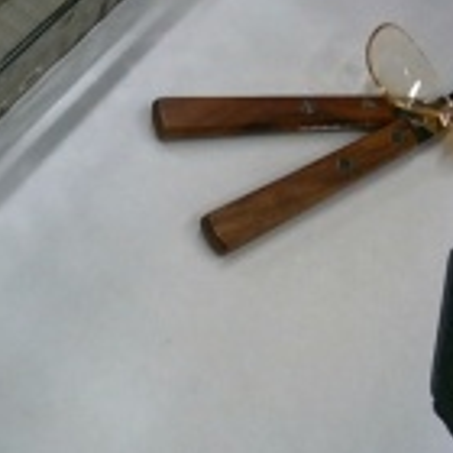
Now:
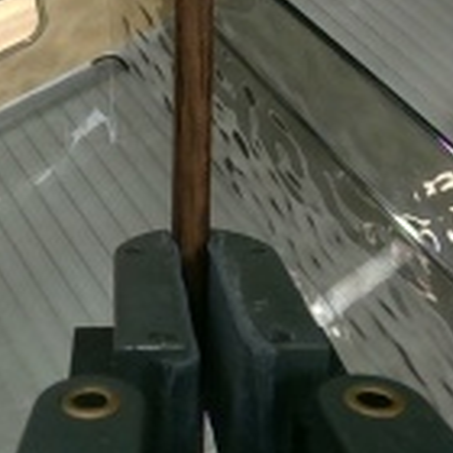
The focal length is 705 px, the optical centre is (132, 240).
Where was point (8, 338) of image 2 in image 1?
out of view
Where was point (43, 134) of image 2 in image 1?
out of view
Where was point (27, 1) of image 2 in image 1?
out of view
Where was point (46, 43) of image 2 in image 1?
out of view
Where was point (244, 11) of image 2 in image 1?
out of view
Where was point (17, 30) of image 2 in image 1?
out of view
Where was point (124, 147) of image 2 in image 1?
out of view
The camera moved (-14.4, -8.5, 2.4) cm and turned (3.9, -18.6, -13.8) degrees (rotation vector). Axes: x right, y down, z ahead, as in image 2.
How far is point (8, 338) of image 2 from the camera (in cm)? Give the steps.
Same point in image 1: out of view, so can't triangulate
Depth ≈ 26.8 cm
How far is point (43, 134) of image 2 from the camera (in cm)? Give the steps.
Same point in image 1: out of view, so can't triangulate
Depth ≈ 31.2 cm
